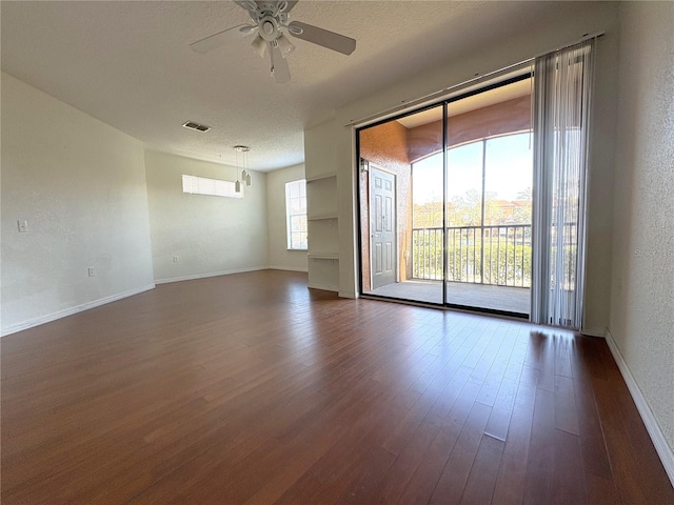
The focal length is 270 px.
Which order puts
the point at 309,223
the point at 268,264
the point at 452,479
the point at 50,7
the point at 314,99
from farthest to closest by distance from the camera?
1. the point at 268,264
2. the point at 309,223
3. the point at 314,99
4. the point at 50,7
5. the point at 452,479

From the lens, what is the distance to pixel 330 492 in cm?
100

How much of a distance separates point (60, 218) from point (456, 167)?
5943 mm

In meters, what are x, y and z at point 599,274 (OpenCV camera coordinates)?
(2.23, 0.18, 2.26)

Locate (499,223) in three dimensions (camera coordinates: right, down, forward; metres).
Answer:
(2.89, -0.51, 4.72)

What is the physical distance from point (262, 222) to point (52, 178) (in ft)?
15.2

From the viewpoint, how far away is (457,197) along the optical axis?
4914 millimetres

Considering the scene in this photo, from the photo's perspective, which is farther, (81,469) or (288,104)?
(288,104)

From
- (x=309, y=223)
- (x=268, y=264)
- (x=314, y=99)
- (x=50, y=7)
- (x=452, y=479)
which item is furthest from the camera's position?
(x=268, y=264)

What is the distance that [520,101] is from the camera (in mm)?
4145

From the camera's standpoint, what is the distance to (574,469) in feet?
3.51

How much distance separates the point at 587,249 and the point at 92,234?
19.6ft

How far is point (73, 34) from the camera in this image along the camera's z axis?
230 cm

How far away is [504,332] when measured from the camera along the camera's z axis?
8.08 feet

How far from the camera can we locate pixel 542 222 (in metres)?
2.41

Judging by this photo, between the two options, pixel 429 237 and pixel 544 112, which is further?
pixel 429 237

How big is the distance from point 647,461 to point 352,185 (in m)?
3.56

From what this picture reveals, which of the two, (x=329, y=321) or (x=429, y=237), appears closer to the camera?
(x=329, y=321)

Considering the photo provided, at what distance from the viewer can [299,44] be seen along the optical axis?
2.53 m

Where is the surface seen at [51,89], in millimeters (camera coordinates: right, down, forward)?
(-3440, -1957, 3195)

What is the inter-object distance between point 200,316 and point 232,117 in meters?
2.97

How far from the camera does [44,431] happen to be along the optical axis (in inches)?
53.6

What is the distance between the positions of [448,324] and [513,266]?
2.76 meters
